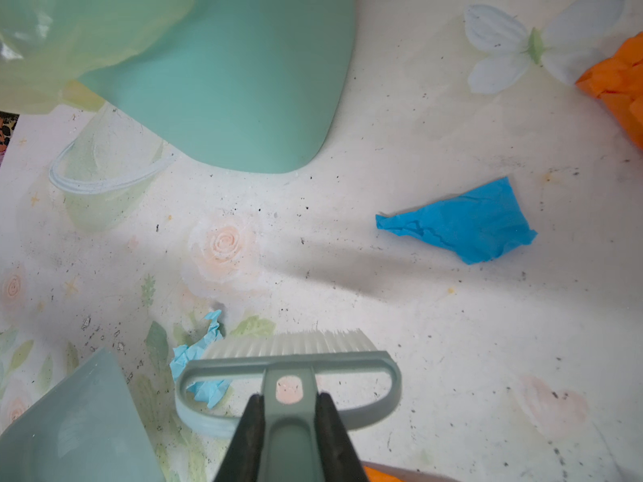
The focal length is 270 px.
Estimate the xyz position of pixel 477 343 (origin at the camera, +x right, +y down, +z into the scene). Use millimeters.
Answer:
(110, 69, 205)

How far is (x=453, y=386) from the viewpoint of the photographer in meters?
0.202

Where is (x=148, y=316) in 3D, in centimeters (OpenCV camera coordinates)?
(-19.7, 8.0, 28.2)

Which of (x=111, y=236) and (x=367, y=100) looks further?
(x=111, y=236)

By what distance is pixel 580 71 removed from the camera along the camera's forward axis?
231 mm

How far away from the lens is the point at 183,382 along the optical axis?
109mm

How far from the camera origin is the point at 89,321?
0.996 ft

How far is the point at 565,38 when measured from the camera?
9.41 inches

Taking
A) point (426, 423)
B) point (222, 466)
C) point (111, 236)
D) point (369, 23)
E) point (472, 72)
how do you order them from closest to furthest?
point (222, 466), point (426, 423), point (472, 72), point (369, 23), point (111, 236)

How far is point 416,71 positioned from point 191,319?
0.312 metres

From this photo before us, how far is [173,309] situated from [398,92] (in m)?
0.305

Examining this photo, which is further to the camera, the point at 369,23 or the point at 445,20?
the point at 369,23

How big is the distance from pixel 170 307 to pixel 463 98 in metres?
0.337

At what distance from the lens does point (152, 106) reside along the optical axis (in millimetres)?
180

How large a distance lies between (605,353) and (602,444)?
0.051 meters

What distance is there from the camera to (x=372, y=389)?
213 millimetres

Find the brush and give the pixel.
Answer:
(287, 362)

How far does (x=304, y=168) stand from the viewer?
272 mm
